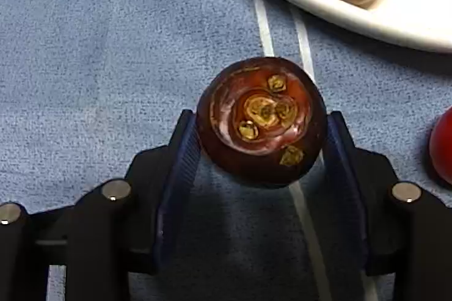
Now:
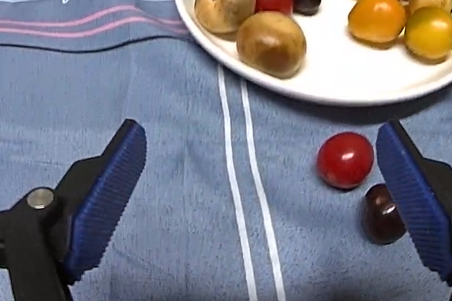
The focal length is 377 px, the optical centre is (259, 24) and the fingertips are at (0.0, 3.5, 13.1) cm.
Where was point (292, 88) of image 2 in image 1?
[382, 24]
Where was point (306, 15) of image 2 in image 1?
out of view
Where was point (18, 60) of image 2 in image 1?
out of view
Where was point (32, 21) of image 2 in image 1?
out of view
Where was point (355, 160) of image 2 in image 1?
out of view
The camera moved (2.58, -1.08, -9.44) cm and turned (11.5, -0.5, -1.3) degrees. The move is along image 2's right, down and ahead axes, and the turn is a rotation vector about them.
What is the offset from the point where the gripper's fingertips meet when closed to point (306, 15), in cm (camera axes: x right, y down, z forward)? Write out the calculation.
Same point in image 1: out of view, so can't triangulate
Depth ~ 29.6 cm
Right of the camera = (x - centre x) * depth / focal length = (306 - 259) * 29.6 / 377 = 3.7 cm
Down from the camera = (y - centre y) * depth / focal length = (15 - 24) * 29.6 / 377 = -0.7 cm
From the fingertips = (right, down, depth) - fingertips = (3.7, -0.7, 29.6) - (0.0, 3.5, 13.1) = (3.7, -4.2, 16.5) cm
Would closing now pinch that exact spot? no
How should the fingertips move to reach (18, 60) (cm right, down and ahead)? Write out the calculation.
Same point in image 1: out of view, so can't triangulate
Depth ~ 24.6 cm
Right of the camera ~ -18.6 cm
Down from the camera ~ 2.8 cm
From the fingertips = (right, down, depth) - fingertips = (-18.6, 2.8, 24.6) - (0.0, 3.5, 13.1) = (-18.6, -0.7, 11.5) cm
Would closing now pinch that exact spot? no
